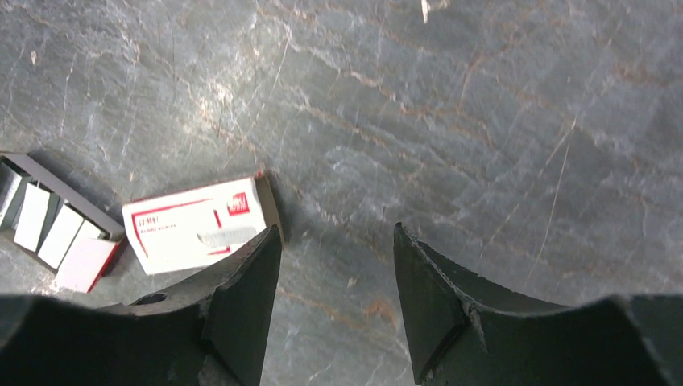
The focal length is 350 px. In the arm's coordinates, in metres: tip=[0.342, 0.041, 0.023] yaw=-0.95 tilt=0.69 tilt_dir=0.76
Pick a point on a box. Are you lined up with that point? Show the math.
Box: at (188, 227)
Where the gripper would land, going straight down: (340, 222)
Error right in the picture ≈ -0.067 m
Error up in the picture ≈ 0.000 m
Picture right, in the arm's axes = (cos(yaw), sin(yaw)) = (cos(-0.95), sin(-0.95)) = (0.582, -0.813)
Picture up, in the arm's axes = (-sin(yaw), cos(yaw)) = (0.813, 0.582)
Move = error right × picture right + error up × picture up = -0.067 × (0.582, -0.813) + 0.000 × (0.813, 0.582) = (-0.039, 0.054) m
Target = tip + move = (0.342, 0.041) + (-0.039, 0.054) = (0.303, 0.095) m
Distance to move = √((-0.039)² + 0.054²) = 0.067 m
Lined up (within 0.02 m)? 0.067 ≥ 0.02, so no
